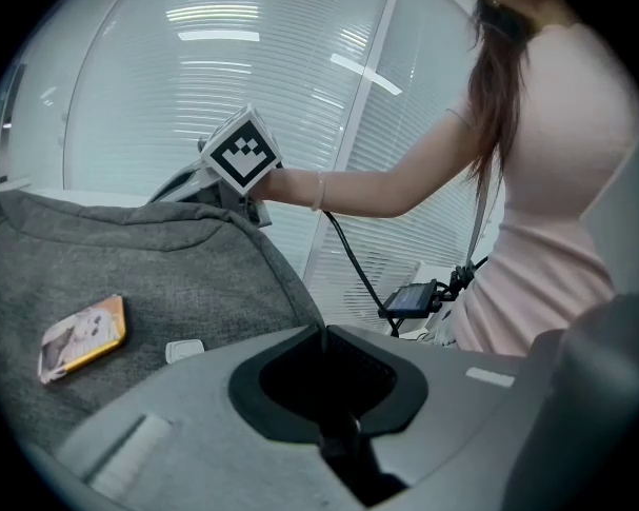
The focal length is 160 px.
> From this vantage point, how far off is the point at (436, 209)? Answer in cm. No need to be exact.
around 61 centimetres
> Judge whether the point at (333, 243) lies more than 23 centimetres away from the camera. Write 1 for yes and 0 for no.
1
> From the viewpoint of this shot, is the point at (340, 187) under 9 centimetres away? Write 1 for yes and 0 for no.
0
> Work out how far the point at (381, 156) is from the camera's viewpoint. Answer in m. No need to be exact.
around 0.45 metres
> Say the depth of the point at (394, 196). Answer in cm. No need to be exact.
around 23 centimetres
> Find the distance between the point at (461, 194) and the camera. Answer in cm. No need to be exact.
around 62 centimetres
